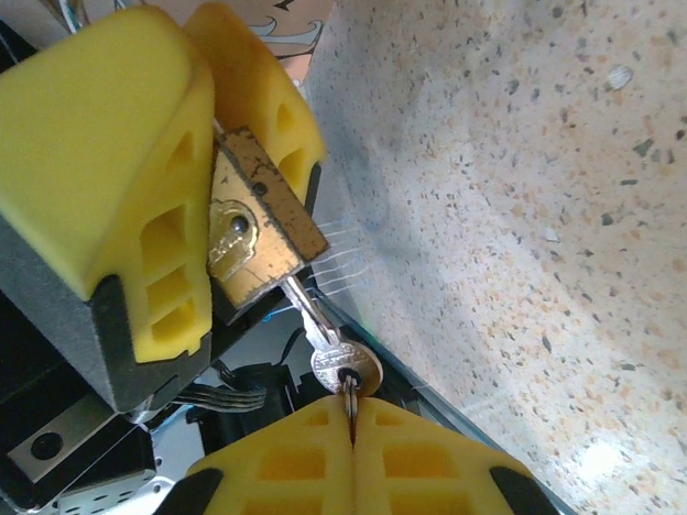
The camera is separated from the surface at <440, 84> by 14 centimetres.
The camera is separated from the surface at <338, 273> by 43 centimetres.
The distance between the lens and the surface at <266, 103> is 7 centimetres.
